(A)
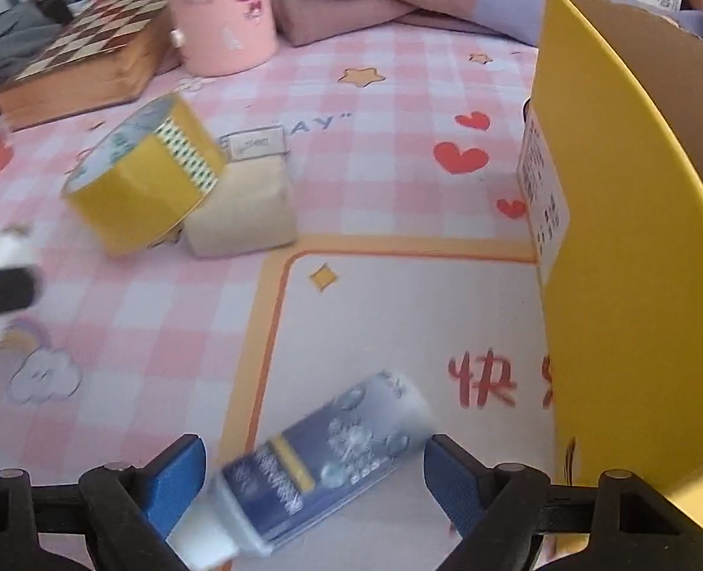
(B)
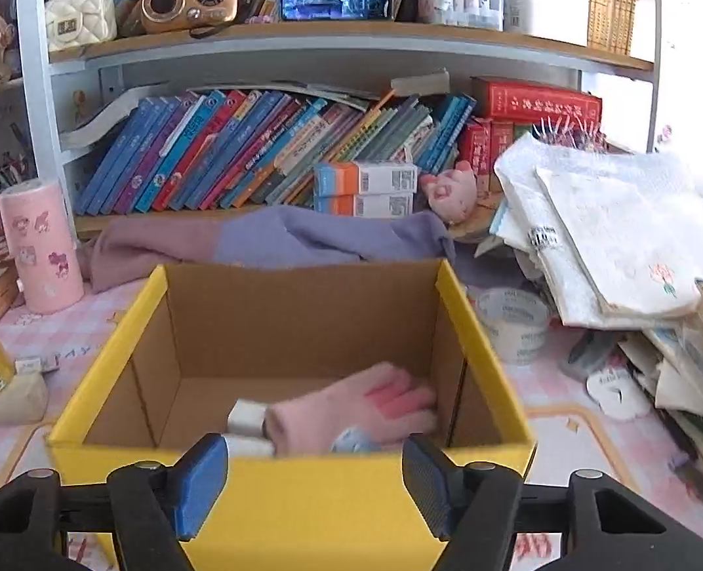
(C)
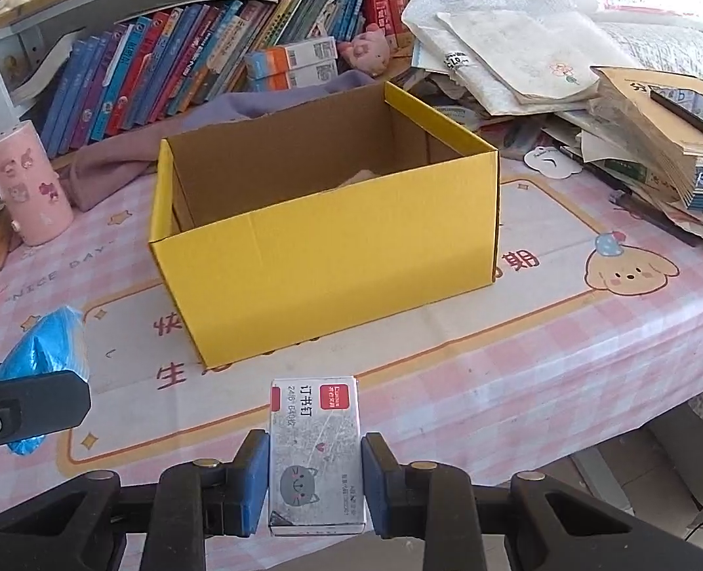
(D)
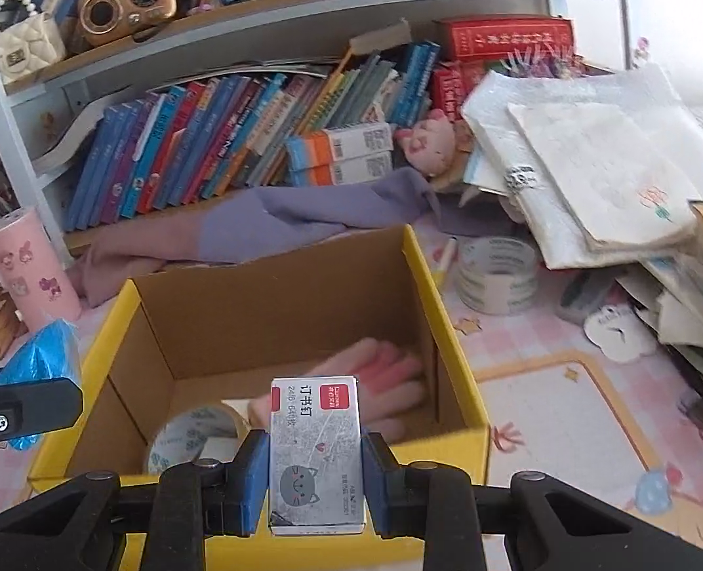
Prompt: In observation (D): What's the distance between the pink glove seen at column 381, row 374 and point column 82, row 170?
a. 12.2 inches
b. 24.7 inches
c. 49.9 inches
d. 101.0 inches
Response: b.

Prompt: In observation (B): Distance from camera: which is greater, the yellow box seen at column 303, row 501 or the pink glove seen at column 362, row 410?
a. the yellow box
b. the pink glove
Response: b.

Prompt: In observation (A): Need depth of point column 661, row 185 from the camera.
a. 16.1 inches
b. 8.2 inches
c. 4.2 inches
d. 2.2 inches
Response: c.

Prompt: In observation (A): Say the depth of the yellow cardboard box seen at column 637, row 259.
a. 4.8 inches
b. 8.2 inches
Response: a.

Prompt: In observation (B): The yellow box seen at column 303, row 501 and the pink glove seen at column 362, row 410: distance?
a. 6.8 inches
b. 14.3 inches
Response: a.

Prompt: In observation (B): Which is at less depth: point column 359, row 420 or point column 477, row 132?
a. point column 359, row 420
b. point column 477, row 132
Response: a.

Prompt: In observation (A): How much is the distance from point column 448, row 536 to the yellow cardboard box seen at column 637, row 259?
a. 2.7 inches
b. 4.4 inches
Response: b.

